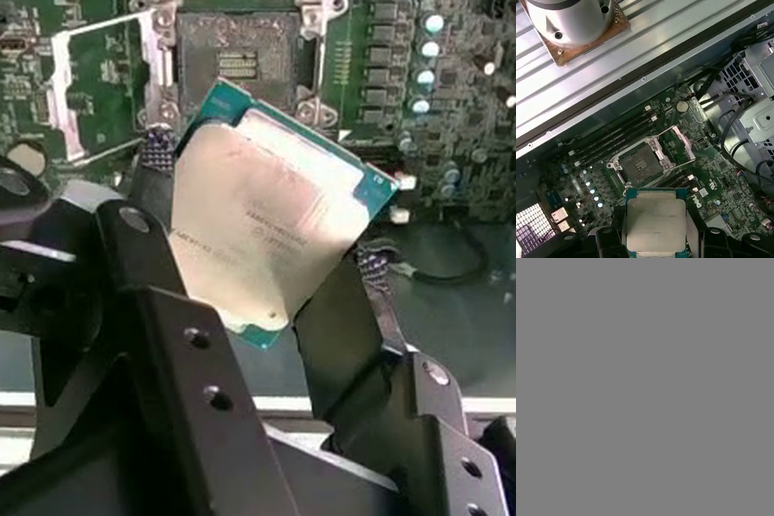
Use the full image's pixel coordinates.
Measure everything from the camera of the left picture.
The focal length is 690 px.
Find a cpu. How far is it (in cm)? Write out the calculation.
Location: (276, 220)
Edge pixels: (173, 169), (333, 267)
Size in pixels = sqrt((333 - 173)^2 + (267 - 169)^2) = 188 px
Physical size ≈ 4.1 cm
Distance from the camera = focal length * physical size / size in pixels = 690 * 4.1 / 188 = 15.0 cm
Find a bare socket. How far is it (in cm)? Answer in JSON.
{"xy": [231, 47], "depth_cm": 33.4}
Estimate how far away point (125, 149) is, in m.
0.368
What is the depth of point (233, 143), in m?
0.136
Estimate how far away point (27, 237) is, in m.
0.103
